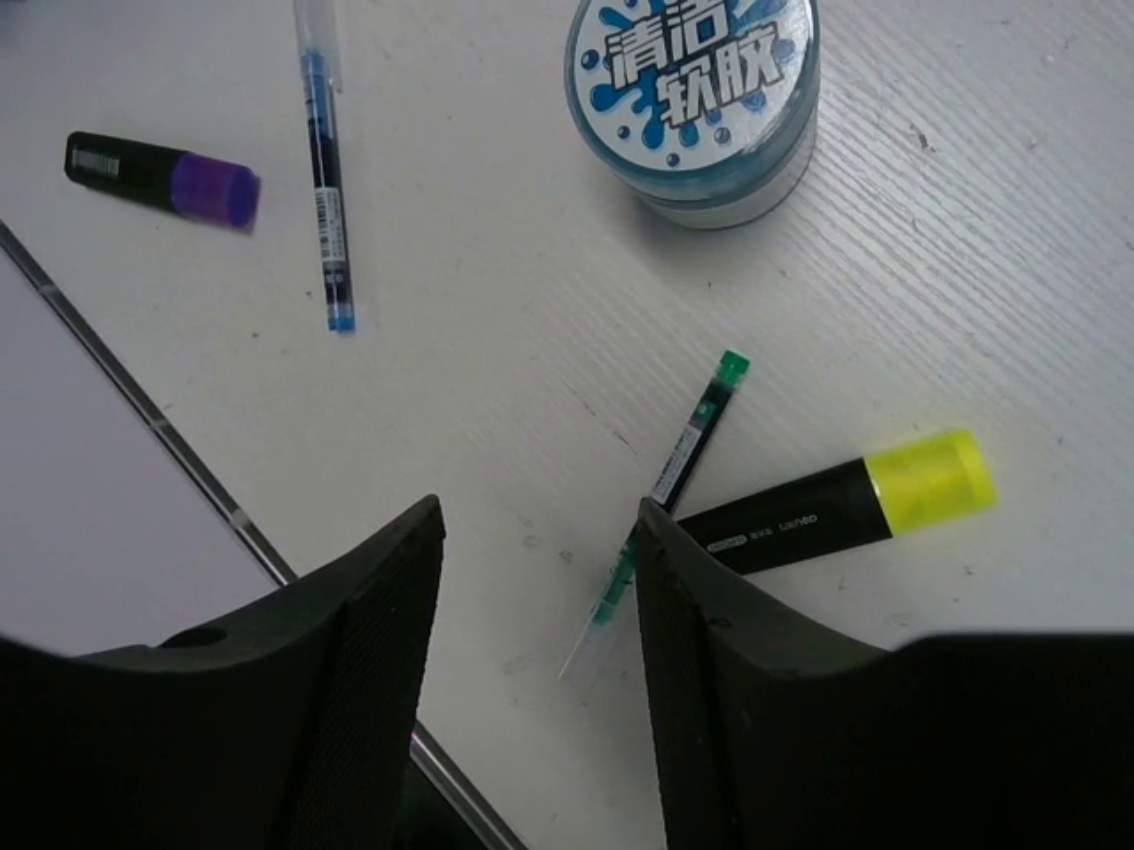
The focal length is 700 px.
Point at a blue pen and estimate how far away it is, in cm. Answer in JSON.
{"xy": [325, 62], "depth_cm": 28.0}
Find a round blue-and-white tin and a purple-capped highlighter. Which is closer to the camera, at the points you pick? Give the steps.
Round blue-and-white tin: pixel (691, 92), depth: about 17.1 cm
Purple-capped highlighter: pixel (186, 185), depth: about 29.1 cm
Comparison: 17.1 < 29.1
Closer: round blue-and-white tin
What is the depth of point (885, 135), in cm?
21.8
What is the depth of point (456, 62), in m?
0.26
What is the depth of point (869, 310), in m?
0.23
